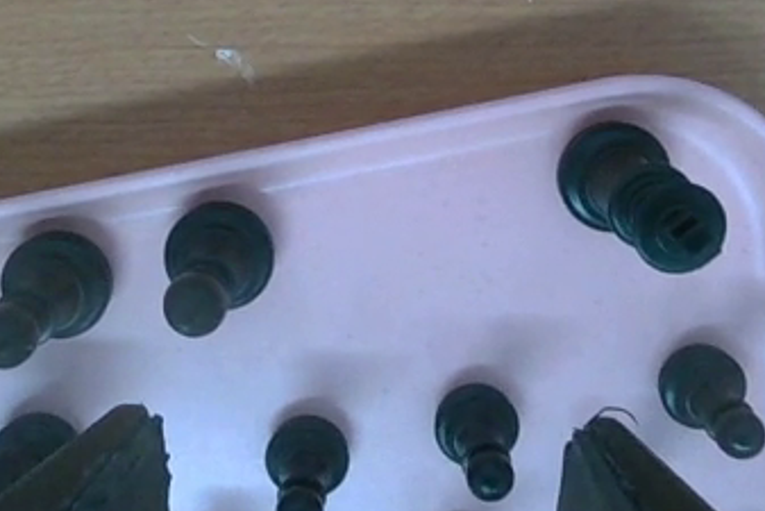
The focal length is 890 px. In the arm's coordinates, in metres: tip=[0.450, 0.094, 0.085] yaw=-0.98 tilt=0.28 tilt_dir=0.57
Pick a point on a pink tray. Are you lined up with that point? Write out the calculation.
Pink tray: pixel (436, 264)
Spot straight below the gripper: (374, 269)
Offset right in the picture ≈ 0.011 m
Offset up in the picture ≈ 0.001 m
Picture right, in the arm's axes = (cos(yaw), sin(yaw)) = (cos(-0.98), sin(-0.98)) = (0.557, -0.830)
Picture up, in the arm's axes = (-sin(yaw), cos(yaw)) = (0.830, 0.557)
Move = offset right × picture right + offset up × picture up = 0.011 × (0.557, -0.830) + 0.001 × (0.830, 0.557) = (0.007, -0.009) m
Goal = tip + move = (0.450, 0.094) + (0.007, -0.009) = (0.457, 0.085) m
Length of the move = √(0.007² + (-0.009)²) = 0.011 m
Lined up (within 0.02 m)? 0.011 < 0.02, so yes
